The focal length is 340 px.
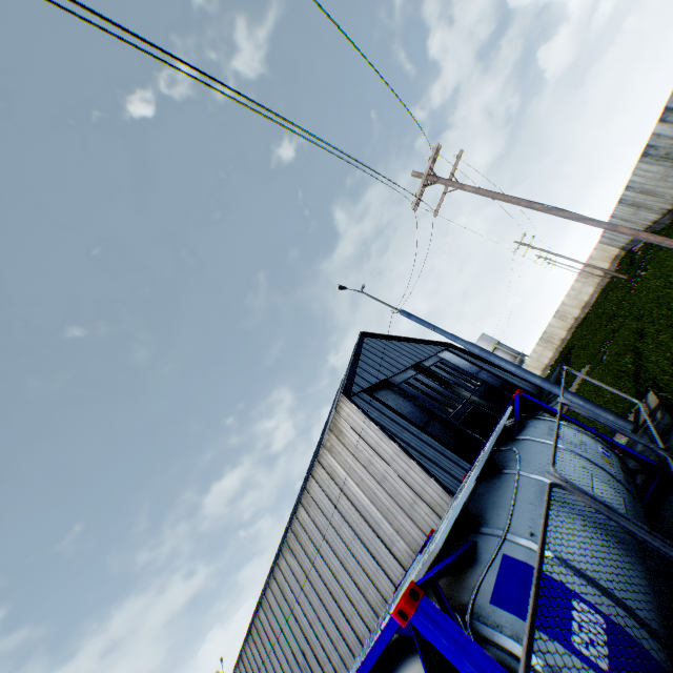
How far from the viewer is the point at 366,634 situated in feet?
68.6

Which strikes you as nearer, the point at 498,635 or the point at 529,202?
the point at 498,635

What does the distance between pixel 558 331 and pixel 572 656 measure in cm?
5958

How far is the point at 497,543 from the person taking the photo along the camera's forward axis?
13.1 feet

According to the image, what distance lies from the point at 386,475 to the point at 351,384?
689 centimetres

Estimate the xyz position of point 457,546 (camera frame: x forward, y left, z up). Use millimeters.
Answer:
(4141, -1495, -2581)

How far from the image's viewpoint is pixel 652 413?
8.93 meters

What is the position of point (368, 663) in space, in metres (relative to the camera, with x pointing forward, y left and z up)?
(3.14, -0.30, -3.05)

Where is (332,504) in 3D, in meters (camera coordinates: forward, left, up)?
(22.80, 0.25, -11.36)

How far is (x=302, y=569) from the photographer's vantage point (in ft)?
83.6

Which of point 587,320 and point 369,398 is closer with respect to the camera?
point 369,398

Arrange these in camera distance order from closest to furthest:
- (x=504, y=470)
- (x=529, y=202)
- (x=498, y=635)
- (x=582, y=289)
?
(x=498, y=635)
(x=504, y=470)
(x=529, y=202)
(x=582, y=289)

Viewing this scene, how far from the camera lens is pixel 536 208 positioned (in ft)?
35.0

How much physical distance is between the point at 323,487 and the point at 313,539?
4398 millimetres

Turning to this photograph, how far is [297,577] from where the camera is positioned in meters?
26.2

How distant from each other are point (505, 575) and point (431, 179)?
12269mm

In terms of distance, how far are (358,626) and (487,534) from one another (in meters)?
23.5

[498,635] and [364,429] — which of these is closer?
[498,635]

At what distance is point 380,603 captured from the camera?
20.0 m

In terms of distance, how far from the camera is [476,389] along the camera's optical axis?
30.5m

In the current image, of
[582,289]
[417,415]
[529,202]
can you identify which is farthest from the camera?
[582,289]

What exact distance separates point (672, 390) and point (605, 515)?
6636 millimetres

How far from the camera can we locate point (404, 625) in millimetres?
2830
